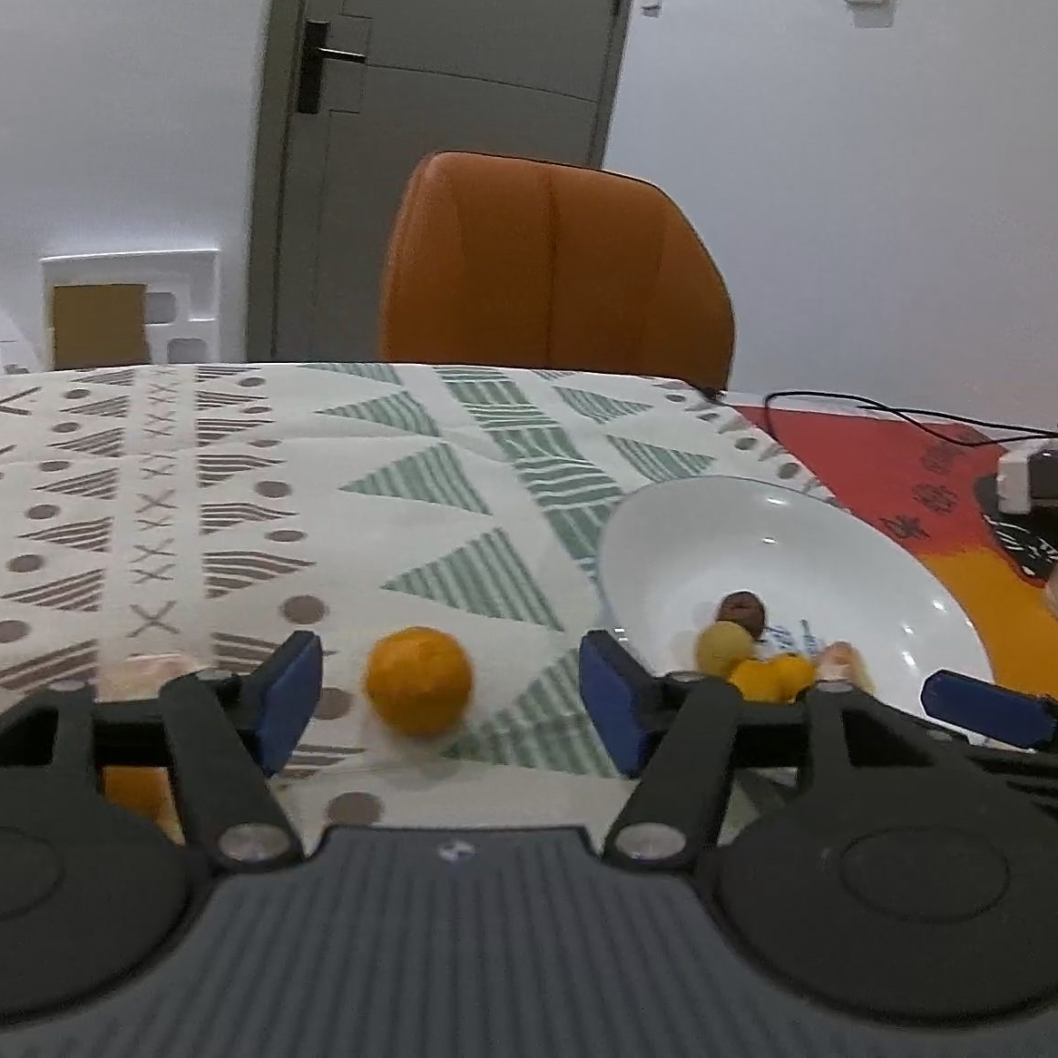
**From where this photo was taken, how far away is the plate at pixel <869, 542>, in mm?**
I'd say 326mm.

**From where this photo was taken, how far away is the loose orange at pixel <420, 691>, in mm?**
I'd say 223mm.

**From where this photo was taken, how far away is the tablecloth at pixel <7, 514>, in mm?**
I'd say 293mm.

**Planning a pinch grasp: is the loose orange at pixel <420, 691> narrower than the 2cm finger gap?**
No.

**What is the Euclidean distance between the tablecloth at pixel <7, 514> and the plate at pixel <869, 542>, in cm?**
Just about 46.4cm.

